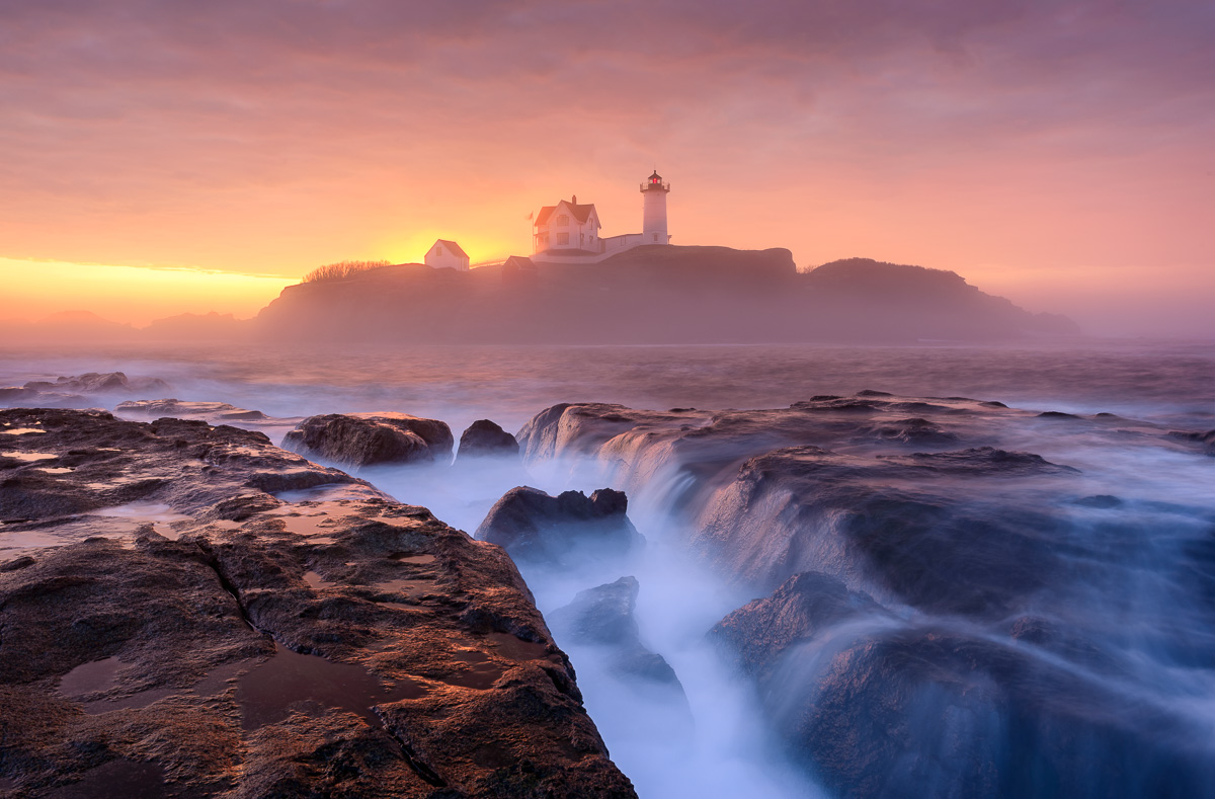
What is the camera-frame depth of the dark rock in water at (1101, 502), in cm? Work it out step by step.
Opposite edges: (1073, 501), (1123, 501)
Physical span across the view ≈ 39.0 cm
Span in the image = 1123 − 1073 = 50 px
Focal length ≈ 640 px
Distance = focal length × physical span / span in the image = 640 × 39.0 / 50 = 499.2 cm
